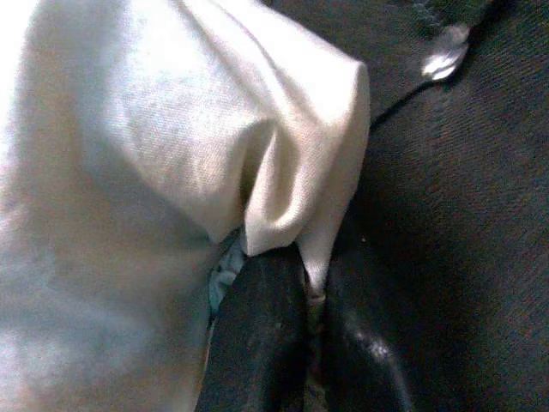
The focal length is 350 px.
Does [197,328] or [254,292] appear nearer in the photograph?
[254,292]

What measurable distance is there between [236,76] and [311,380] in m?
0.063

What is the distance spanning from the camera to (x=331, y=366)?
0.068 meters

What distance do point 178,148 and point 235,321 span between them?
33mm

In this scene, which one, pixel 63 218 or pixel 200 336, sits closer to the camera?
pixel 63 218

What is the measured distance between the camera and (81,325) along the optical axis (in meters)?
0.071

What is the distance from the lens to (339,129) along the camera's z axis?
6.3 centimetres

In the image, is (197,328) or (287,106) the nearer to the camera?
(287,106)

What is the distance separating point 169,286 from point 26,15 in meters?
0.057

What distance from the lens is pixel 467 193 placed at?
9.3 centimetres

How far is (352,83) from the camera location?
65mm

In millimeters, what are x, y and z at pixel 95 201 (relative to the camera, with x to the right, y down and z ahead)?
(-35, 0, 68)

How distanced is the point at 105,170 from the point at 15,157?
14 millimetres

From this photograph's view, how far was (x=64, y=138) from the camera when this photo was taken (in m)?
0.064

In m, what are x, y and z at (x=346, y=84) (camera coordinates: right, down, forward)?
(0.014, -0.022, 0.065)

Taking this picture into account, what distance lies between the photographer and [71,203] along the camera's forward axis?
0.066m

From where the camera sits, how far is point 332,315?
6.5 centimetres

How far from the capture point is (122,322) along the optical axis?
0.075m

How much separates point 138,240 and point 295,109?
0.041m

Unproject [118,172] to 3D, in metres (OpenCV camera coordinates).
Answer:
(-0.029, -0.006, 0.066)

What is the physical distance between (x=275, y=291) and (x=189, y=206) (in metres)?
0.022
